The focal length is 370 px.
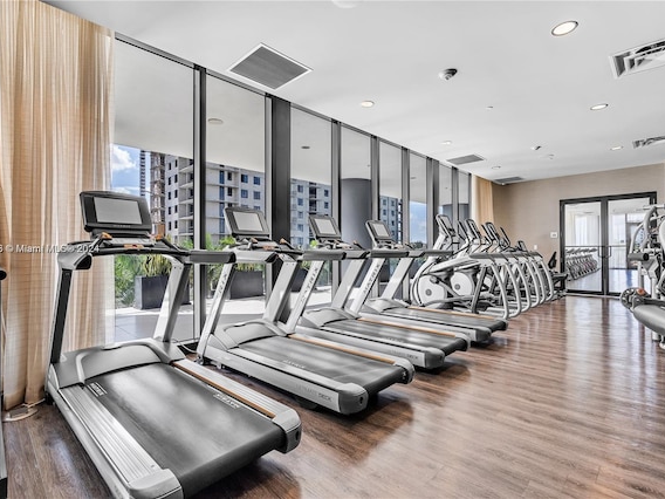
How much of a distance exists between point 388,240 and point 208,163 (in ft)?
7.84

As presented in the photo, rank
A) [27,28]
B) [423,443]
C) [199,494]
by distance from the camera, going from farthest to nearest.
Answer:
[27,28], [423,443], [199,494]

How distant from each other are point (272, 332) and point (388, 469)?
2014mm

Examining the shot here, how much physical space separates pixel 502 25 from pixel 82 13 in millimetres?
3402

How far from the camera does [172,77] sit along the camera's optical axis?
4.01 meters

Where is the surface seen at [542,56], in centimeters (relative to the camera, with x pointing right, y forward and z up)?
(204, 366, 188)

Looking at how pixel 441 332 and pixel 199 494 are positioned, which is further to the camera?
pixel 441 332

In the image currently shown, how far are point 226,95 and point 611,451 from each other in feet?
15.5

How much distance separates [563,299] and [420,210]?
374 centimetres

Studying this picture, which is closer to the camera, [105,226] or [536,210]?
[105,226]

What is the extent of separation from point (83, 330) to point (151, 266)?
172 cm

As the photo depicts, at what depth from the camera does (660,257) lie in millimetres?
4581

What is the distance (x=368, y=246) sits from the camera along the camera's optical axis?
779cm

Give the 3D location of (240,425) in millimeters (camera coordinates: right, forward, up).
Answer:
(-466, 1862, -890)

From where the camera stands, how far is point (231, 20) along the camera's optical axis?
9.93ft

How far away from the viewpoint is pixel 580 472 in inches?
72.1

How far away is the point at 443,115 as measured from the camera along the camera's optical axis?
17.2ft

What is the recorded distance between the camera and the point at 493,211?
34.6 feet

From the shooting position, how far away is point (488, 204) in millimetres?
9989

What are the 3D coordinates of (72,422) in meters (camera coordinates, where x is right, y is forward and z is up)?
(-1.42, 1.99, -0.94)

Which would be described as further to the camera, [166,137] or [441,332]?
[166,137]

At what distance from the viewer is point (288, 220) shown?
4.76 m

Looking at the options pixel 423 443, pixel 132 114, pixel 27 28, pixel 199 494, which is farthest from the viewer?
pixel 132 114
